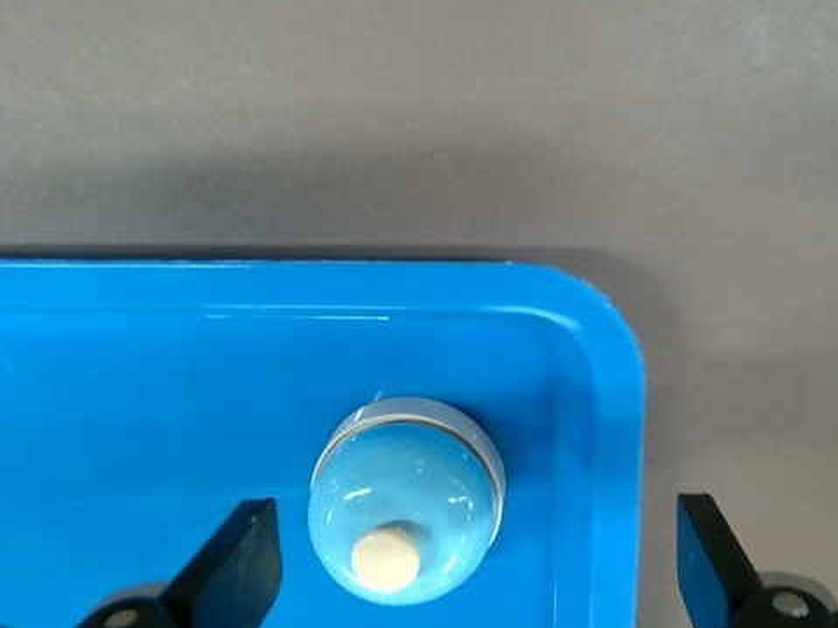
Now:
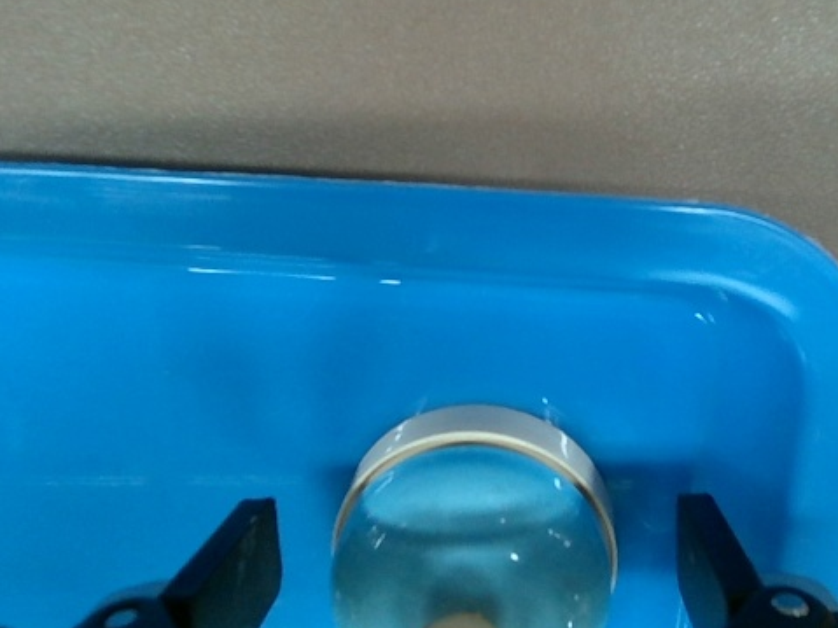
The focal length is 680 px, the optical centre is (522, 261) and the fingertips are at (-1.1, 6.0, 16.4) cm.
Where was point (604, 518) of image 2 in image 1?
[491, 469]
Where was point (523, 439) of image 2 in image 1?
[433, 418]
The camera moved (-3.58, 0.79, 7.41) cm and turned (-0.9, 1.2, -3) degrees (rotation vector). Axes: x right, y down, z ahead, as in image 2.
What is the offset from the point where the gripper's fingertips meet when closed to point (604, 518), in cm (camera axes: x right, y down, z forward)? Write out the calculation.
In image 1: (491, 469)
Lens distortion: small
Corrected for the turn = (491, 469) rotated by (0.9, -1.2, 3) degrees = (466, 455)
Disparity in x = 466 - 604 = -138 px
Pixels from centre = 466 - 522 = -56 px
Depth = (focal length × move right - pixels from centre × move ahead) / disparity = (680 × (-3.58) - (-56) × 7.41) / (-138) = (-2434.4 - (-414.96)) / (-138) = -2019.44 / (-138) = 14.6 cm
Right of the camera = (x - centre x) × depth / focal length = (604 - 522) × 14.6 / 680 = 1.8 cm
Down from the camera = (y - centre y) × depth / focal length = (518 - 261) × 14.6 / 680 = 5.5 cm
From the fingertips = (right, down, depth) - fingertips = (1.8, 5.5, 14.6) - (-1.1, 6.0, 16.4) = (2.9, -0.5, -1.8) cm
Would the fingertips close on that exact spot? maybe
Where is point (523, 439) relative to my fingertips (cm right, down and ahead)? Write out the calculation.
In image 1: (433, 418)
Lens distortion: small
Corrected for the turn = (433, 418) rotated by (0.9, -1.2, 3) degrees = (411, 402)
Disparity in x = 411 - 523 = -112 px
Pixels from centre = 411 - 522 = -111 px
Depth = (focal length × move right - pixels from centre × move ahead) / disparity = (680 × (-3.58) - (-111) × 7.41) / (-112) = (-2434.4 - (-822.51)) / (-112) = -1611.89 / (-112) = 14.4 cm
Right of the camera = (x - centre x) × depth / focal length = (523 - 522) × 14.4 / 680 = 0.0 cm
Down from the camera = (y - centre y) × depth / focal length = (439 - 261) × 14.4 / 680 = 3.8 cm
From the fingertips = (right, down, depth) - fingertips = (0.0, 3.8, 14.4) - (-1.1, 6.0, 16.4) = (1.1, -2.2, -2.0) cm
Would the fingertips close on that exact spot? no
